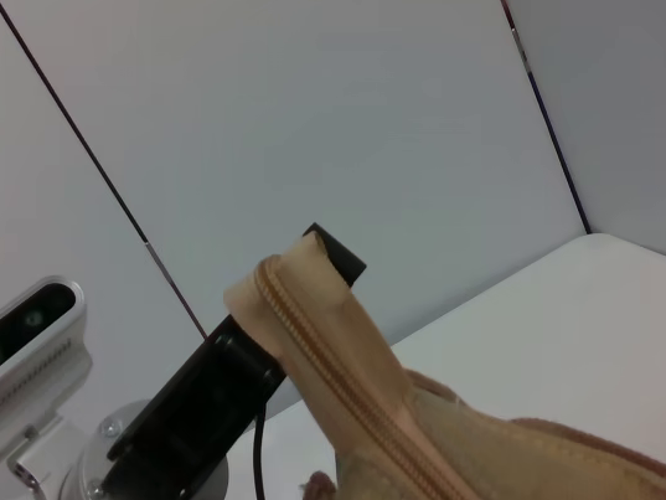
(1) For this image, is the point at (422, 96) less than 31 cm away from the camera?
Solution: No.
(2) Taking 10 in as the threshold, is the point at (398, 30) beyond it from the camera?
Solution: Yes.
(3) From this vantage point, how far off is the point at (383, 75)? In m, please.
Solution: 0.708 m.
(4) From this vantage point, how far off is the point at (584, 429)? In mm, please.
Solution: 541 mm.
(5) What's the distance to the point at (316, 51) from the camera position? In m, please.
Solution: 0.689 m.
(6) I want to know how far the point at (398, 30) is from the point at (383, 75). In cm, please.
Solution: 4.2 cm.
